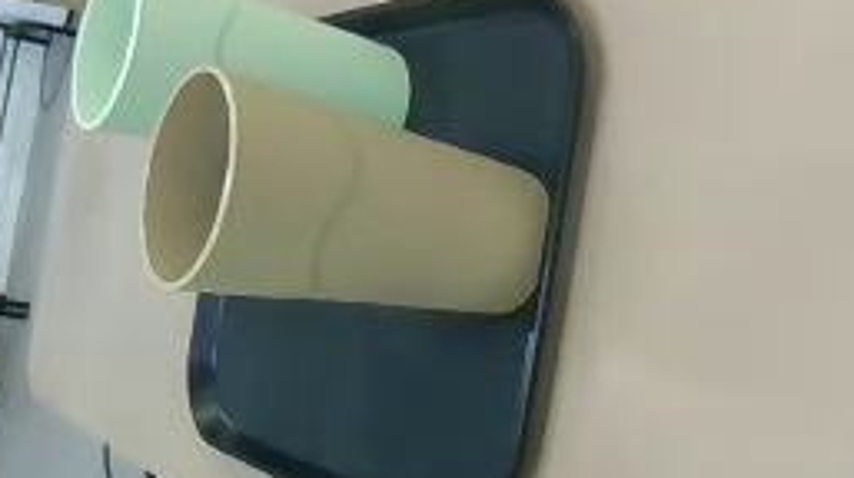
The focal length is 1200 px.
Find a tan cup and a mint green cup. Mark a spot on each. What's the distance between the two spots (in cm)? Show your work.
Tan cup: pixel (277, 194), depth ≈ 42.5 cm
Mint green cup: pixel (161, 21), depth ≈ 52.7 cm
Offset across the image ≈ 10.9 cm
Depth offset = 52.7 − 42.5 = 10.2 cm
Distance = √(offset across the image² + depth offset²) = √(10.9² + 10.2²) = 14.9 cm
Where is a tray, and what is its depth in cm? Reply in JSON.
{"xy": [380, 409], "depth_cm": 60.5}
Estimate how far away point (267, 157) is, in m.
0.42
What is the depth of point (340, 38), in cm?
59.5
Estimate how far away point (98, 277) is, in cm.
99.8
